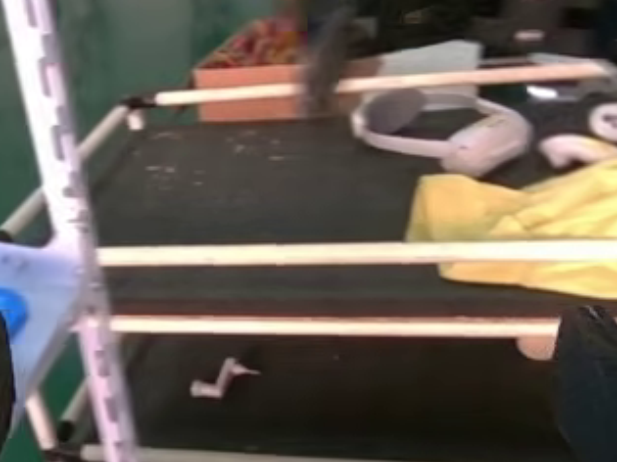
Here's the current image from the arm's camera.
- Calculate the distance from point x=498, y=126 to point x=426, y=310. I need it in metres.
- The distance of point x=498, y=126 from point x=426, y=310 is about 0.41 m.
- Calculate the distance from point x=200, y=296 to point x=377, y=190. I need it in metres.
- The distance of point x=200, y=296 from point x=377, y=190 is about 0.36 m.
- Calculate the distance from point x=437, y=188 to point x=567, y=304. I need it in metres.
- The distance of point x=437, y=188 from point x=567, y=304 is about 0.26 m.
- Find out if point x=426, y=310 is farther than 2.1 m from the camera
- Nope.
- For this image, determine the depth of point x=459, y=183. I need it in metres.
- Point x=459, y=183 appears at a camera distance of 1.26 m.
